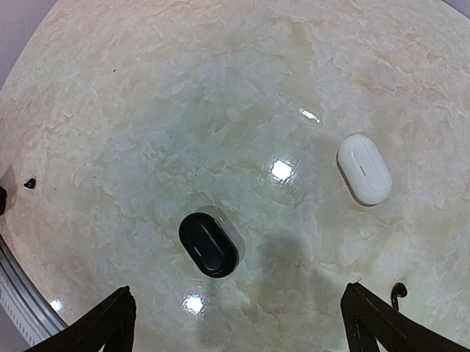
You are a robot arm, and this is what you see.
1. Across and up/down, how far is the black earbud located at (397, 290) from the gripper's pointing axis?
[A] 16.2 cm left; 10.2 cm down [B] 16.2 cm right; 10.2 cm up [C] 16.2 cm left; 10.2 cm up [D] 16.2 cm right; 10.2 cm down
D
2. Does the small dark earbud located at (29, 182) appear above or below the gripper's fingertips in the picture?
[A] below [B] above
B
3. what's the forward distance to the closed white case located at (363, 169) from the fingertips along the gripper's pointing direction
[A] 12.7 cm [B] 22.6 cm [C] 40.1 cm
A
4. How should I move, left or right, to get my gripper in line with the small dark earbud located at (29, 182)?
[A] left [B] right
A
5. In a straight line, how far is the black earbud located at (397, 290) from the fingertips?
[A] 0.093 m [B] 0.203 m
B
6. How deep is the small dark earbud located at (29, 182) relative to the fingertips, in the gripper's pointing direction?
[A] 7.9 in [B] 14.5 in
A
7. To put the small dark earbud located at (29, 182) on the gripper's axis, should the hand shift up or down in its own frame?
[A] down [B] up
A
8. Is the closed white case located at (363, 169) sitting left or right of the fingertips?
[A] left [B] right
B
